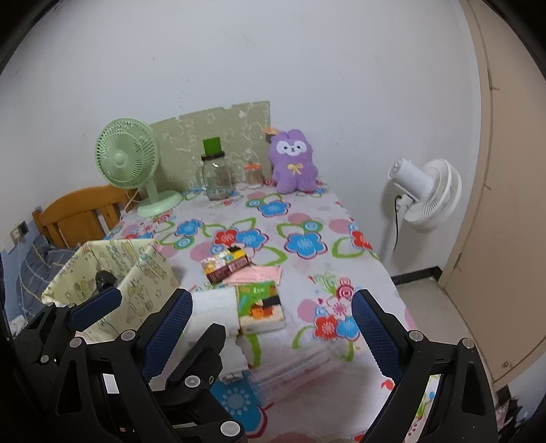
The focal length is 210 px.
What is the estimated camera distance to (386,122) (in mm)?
621

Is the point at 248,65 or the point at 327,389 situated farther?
the point at 248,65

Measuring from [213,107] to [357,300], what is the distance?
27.80 inches

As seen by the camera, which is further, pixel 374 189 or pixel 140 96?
pixel 374 189

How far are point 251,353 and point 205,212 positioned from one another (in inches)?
16.59

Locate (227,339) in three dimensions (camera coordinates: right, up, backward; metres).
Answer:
(-0.052, -0.126, -0.226)

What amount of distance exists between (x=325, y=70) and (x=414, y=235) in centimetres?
88.8

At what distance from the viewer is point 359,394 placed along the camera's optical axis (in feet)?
0.523

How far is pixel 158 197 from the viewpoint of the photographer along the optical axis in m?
0.653

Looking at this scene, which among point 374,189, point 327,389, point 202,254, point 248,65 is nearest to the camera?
point 327,389

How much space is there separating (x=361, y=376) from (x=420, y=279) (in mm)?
1298

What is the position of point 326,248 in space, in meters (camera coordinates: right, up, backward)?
(0.100, -0.027, -0.376)

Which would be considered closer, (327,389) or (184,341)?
(327,389)

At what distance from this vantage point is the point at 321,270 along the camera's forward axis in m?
0.330

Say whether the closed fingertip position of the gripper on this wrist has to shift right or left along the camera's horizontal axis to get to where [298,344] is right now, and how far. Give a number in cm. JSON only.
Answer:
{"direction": "right", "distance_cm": 3.1}

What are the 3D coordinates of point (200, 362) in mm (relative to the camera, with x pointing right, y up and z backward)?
(-31, -57, -77)

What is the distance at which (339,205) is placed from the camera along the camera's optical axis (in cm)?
52.1

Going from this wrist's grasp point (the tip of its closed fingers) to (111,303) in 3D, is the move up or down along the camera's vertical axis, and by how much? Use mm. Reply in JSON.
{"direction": "down", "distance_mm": 20}

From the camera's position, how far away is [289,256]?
36.9 cm

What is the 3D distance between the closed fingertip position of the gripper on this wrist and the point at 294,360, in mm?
117

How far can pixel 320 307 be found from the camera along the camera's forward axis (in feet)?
0.886

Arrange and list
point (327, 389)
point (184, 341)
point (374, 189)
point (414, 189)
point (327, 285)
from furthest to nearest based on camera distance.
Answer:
point (374, 189) → point (414, 189) → point (327, 285) → point (184, 341) → point (327, 389)

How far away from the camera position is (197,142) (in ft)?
2.132

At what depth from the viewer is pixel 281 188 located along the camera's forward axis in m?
0.601

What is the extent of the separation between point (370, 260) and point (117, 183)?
67.3cm

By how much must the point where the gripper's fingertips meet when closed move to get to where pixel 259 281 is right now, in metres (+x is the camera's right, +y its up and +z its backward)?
(-0.019, -0.035, -0.183)

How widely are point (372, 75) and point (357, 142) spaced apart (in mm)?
275
